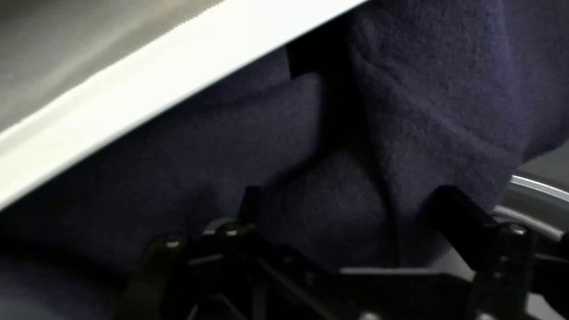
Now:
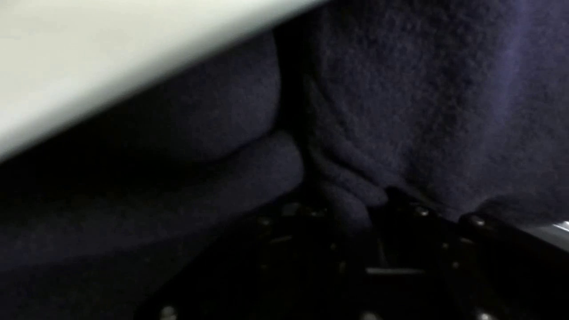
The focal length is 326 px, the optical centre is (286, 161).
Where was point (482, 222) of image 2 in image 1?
on the gripper
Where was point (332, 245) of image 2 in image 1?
on the gripper
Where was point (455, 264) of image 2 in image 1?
on the gripper
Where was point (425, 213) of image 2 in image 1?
on the gripper
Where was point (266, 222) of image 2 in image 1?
on the gripper
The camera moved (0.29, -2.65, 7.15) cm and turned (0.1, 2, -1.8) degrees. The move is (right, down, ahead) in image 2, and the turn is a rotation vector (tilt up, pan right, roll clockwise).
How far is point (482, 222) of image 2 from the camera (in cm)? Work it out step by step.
In image 1: it moves with the camera, so can't triangulate
Depth ≈ 11.7 cm
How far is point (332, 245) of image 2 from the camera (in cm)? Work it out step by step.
In image 1: it moves with the camera, so can't triangulate
Depth ≈ 9.8 cm
